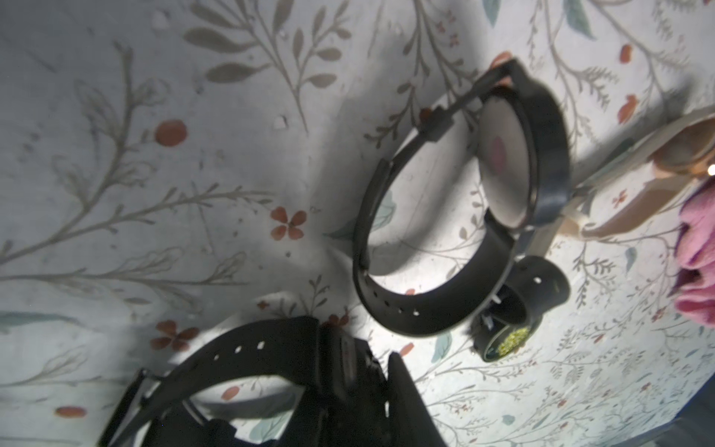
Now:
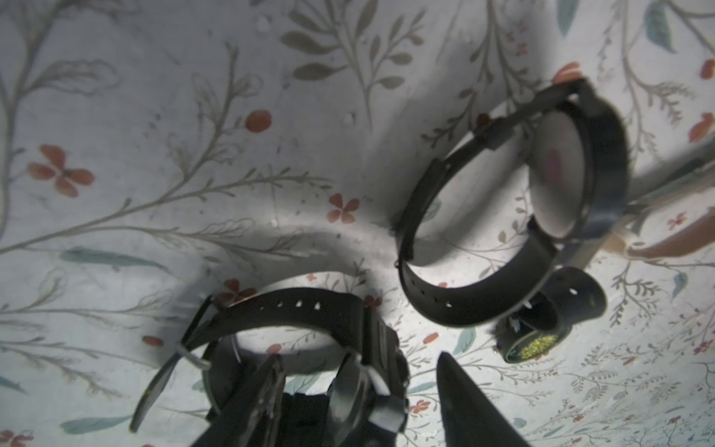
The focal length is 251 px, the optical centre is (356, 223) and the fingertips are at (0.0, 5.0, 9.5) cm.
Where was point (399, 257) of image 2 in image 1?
[354, 270]
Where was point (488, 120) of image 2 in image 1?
[430, 114]
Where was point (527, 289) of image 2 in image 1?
[491, 285]
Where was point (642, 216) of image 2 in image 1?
[590, 198]
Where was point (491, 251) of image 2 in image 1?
[454, 250]
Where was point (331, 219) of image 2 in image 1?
[276, 237]
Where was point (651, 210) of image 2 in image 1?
[596, 191]
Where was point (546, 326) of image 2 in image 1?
[517, 319]
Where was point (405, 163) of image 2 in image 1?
[350, 167]
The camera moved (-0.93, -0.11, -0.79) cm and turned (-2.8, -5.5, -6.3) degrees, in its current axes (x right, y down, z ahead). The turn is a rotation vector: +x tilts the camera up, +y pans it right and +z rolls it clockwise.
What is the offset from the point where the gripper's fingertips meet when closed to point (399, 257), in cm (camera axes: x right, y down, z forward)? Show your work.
Match in image 1: (354, 270)
Lens distortion: small
Corrected for the turn = (354, 270) rotated by (2.8, 5.5, 6.3) degrees = (374, 258)
Disparity in x = 374 - 399 = -25 px
Pixels from centre = 374 - 356 = 18 px
Depth = (focal length * move right - pixels from centre * move ahead) / disparity = (251 * (-0.93) - 18 * (-0.79)) / (-25) = (-233.43 - (-14.22)) / (-25) = -219.21 / (-25) = 8.8 cm
Right of the camera = (x - centre x) * depth / focal length = (399 - 356) * 8.8 / 251 = 1.5 cm
Down from the camera = (y - centre y) * depth / focal length = (257 - 223) * 8.8 / 251 = 1.2 cm
From the fingertips = (right, down, depth) - fingertips = (1.5, 1.2, 8.8) - (0.0, 5.0, 9.5) = (1.5, -3.8, -0.7) cm
Between the fingers? no
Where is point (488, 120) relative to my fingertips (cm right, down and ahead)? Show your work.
Match in image 1: (430, 114)
Lens distortion: small
Corrected for the turn = (430, 114) rotated by (2.8, 5.5, 6.3) degrees = (472, 106)
Disparity in x = 472 - 488 = -16 px
Pixels from centre = 472 - 356 = 116 px
Depth = (focal length * move right - pixels from centre * move ahead) / disparity = (251 * (-0.93) - 116 * (-0.79)) / (-16) = (-233.43 - (-91.64)) / (-16) = -141.79 / (-16) = 8.9 cm
Right of the camera ≈ 4.6 cm
Down from the camera ≈ -3.4 cm
From the fingertips = (right, down, depth) - fingertips = (4.6, -3.4, 8.9) - (0.0, 5.0, 9.5) = (4.6, -8.4, -0.6) cm
Between the fingers? no
